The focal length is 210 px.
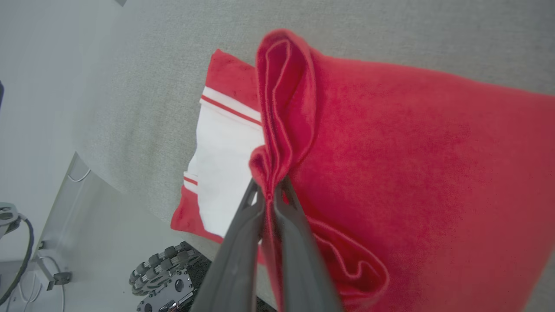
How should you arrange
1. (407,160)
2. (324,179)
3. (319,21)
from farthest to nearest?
(319,21), (324,179), (407,160)

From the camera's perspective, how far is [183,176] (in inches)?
9.56

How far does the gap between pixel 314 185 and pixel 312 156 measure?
0.068 feet

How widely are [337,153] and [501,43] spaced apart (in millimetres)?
128

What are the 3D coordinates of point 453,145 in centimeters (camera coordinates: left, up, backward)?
(-10.1, 1.6, -12.0)

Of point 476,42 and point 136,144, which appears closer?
point 476,42

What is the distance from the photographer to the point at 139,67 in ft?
1.040

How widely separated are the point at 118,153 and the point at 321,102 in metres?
0.313

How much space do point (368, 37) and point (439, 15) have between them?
5.0 cm

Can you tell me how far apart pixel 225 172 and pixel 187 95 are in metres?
0.123

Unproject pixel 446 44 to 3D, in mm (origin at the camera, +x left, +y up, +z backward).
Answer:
(-118, 89, -143)

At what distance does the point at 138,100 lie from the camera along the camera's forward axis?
30.3 centimetres

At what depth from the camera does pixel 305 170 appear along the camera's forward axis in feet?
0.503

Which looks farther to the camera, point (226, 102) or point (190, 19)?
point (190, 19)

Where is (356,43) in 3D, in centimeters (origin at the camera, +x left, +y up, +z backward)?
(-6.4, 10.5, -17.1)

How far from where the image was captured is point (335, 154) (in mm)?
147

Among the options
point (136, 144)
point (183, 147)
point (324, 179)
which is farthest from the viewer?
point (136, 144)

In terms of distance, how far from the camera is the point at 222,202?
19.8cm

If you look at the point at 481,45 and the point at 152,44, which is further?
the point at 152,44

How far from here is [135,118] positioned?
0.302 meters

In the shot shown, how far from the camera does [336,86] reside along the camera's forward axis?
14.8 cm

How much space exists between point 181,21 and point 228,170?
0.244 metres

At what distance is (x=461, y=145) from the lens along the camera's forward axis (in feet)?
0.387
